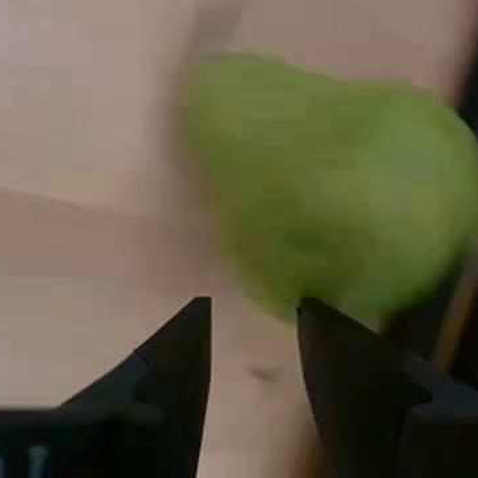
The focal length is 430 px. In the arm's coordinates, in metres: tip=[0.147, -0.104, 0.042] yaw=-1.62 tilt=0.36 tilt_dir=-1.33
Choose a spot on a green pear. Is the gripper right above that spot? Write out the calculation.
Green pear: at (343, 171)
Where the gripper would land: (194, 249)
Offset right in the image ≈ 0.017 m
Offset up in the image ≈ 0.035 m
Image right, in the arm's axes = (cos(yaw), sin(yaw)) = (cos(-1.62), sin(-1.62)) = (-0.049, -0.999)
Image up, in the arm's axes = (-sin(yaw), cos(yaw)) = (0.999, -0.049)
Move = offset right × image right + offset up × image up = 0.017 × (-0.049, -0.999) + 0.035 × (0.999, -0.049) = (0.034, -0.019) m
Goal = tip + move = (0.147, -0.104) + (0.034, -0.019) = (0.181, -0.123) m
Length of the move = √(0.034² + (-0.019)²) = 0.039 m
Lined up (within 0.02 m)? 0.039 ≥ 0.02, so no
